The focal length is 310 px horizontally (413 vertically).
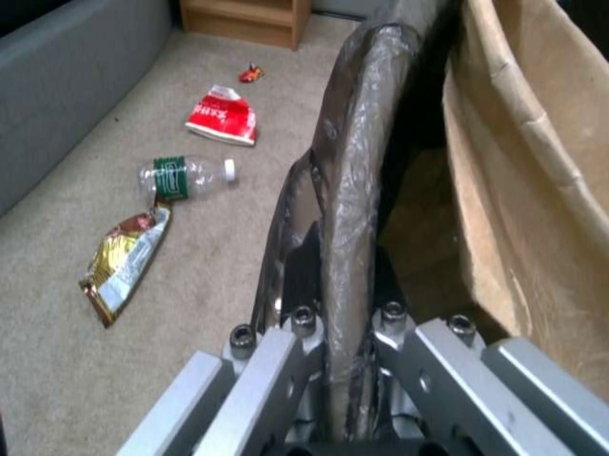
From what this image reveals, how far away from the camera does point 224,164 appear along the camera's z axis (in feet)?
2.156

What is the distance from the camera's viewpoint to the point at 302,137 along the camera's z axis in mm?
777

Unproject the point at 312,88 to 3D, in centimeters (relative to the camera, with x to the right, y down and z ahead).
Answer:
(2.2, -31.2, 93.1)

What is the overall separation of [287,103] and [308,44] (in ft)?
1.149

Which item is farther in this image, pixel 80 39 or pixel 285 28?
pixel 285 28

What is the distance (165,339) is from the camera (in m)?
0.456

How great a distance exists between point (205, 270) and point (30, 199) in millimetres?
361

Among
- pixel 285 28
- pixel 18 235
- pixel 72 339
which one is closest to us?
pixel 72 339

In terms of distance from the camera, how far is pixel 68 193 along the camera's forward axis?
597 mm

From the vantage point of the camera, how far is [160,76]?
0.884 metres

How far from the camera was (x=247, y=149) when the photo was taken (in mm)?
731

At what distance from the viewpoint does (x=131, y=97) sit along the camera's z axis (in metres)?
0.808

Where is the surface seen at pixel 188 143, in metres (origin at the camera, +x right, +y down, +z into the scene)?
(-0.271, -0.147, 0.724)

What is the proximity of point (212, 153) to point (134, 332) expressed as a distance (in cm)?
35.5

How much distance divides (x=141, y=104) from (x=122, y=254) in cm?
42.2

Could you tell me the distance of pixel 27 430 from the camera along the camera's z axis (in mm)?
370

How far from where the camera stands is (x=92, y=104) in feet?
2.332

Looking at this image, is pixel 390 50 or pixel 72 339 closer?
pixel 390 50

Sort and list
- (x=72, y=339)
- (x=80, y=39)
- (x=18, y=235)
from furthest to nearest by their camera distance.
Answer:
(x=80, y=39), (x=18, y=235), (x=72, y=339)

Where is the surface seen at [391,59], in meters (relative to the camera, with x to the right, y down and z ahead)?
(0.034, -0.050, 0.123)

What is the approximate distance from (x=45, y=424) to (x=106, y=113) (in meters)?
0.572

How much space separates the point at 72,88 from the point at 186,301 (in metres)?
0.454

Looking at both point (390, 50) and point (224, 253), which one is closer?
point (390, 50)
